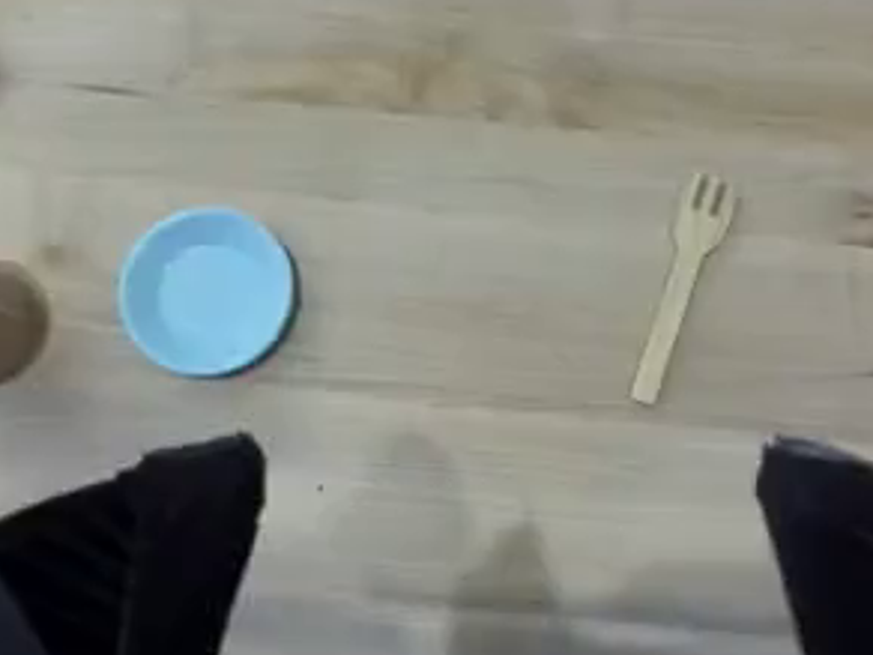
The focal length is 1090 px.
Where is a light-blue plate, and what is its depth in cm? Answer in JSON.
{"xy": [204, 285], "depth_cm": 50.0}
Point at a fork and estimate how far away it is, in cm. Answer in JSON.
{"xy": [710, 204], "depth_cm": 50.3}
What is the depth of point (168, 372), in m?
0.50
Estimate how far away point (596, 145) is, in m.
0.51
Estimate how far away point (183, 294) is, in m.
0.50
